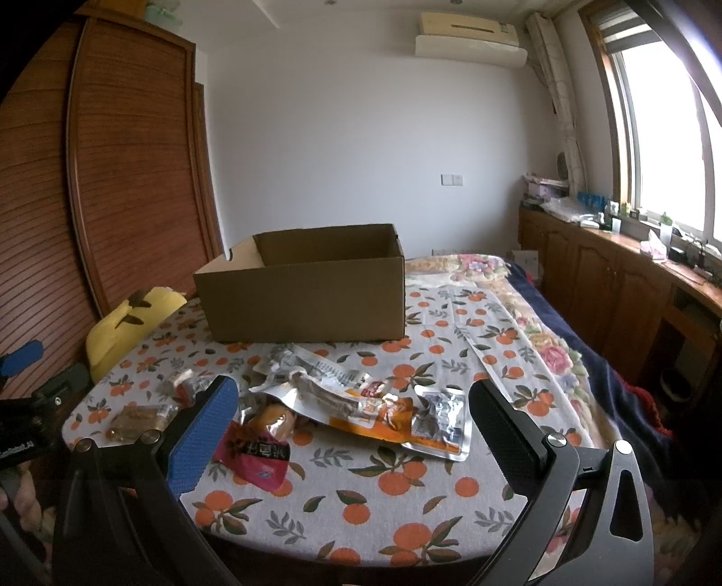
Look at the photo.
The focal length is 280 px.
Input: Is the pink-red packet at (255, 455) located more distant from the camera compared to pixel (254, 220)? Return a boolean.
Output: false
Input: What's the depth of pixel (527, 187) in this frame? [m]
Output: Roughly 1.78m from the viewpoint.
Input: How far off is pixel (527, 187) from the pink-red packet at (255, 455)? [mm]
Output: Somewhere around 2387mm.
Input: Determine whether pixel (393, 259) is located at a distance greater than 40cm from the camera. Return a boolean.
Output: false
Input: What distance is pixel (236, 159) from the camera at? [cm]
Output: 198cm.
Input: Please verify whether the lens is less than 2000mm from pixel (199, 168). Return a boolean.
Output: true
